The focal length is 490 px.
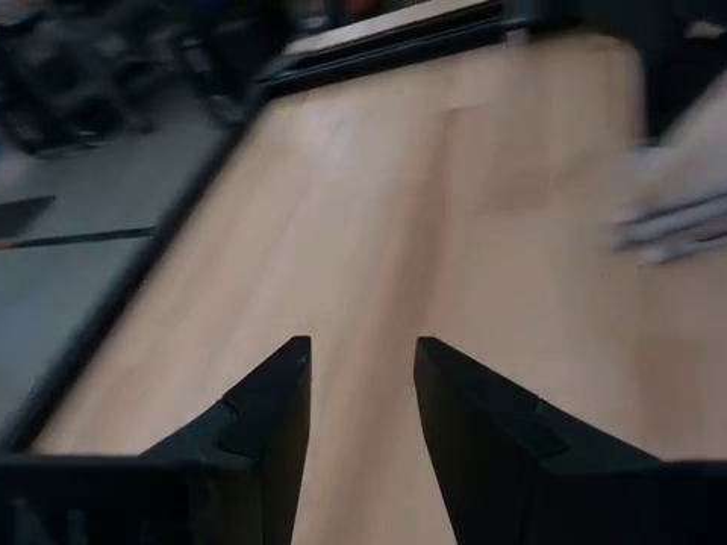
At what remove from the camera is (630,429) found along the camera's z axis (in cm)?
22.6

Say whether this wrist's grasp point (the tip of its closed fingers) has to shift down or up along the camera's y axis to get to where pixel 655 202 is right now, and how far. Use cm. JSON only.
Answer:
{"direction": "up", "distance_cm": 6.2}

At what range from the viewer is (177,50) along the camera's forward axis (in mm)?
2756

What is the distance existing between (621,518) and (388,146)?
44.1 centimetres

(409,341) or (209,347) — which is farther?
(209,347)

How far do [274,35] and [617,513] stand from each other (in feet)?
9.74

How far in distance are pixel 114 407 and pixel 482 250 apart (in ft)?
0.94

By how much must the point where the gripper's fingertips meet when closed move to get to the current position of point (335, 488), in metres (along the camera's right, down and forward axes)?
(-0.016, 0.091, 0.140)

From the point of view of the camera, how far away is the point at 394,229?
37.9cm

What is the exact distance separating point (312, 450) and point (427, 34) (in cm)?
49.8

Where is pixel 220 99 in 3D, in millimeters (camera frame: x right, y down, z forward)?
(-870, -1050, 2909)

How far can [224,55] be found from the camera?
2.68 metres

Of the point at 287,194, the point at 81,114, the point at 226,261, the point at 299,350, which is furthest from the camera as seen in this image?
the point at 81,114

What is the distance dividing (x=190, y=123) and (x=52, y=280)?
1387 millimetres

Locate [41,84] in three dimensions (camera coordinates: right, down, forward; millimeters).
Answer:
(-2223, -1305, 3197)

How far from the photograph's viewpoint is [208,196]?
1.727 feet

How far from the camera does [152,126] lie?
3.37 meters

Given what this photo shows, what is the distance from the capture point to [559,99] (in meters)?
0.42

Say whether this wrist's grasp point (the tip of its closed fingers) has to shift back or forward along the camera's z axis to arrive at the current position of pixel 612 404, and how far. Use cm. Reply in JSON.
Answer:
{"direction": "forward", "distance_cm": 12.6}

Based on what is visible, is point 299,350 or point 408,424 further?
point 408,424

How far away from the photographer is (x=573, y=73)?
1.446 feet

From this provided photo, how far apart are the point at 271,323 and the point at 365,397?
4.04 inches

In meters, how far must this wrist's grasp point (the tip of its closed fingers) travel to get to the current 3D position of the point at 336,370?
0.20

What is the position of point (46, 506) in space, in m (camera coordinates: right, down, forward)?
(-0.023, 0.017, 0.033)

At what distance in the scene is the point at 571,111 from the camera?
1.324ft

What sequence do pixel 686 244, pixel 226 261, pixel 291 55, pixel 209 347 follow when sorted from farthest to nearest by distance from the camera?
pixel 291 55, pixel 226 261, pixel 209 347, pixel 686 244
